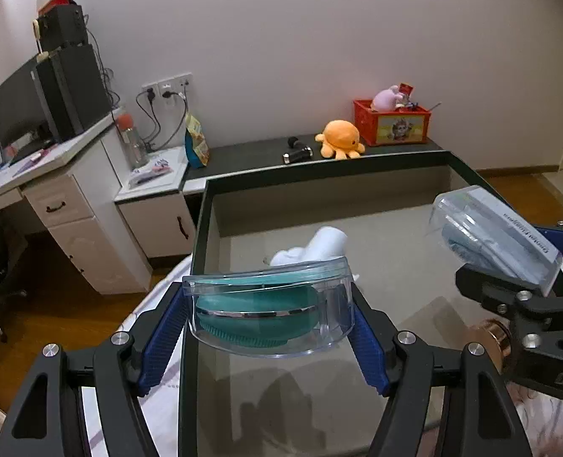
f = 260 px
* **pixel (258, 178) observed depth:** 0.239 m.
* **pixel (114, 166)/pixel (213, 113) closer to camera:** Pixel (114, 166).
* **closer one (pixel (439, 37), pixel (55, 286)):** Pixel (439, 37).
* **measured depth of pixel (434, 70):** 0.998 m.
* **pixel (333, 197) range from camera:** 0.255 m.
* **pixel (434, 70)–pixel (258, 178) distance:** 1.370 m.
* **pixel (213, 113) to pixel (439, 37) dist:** 1.246 m.
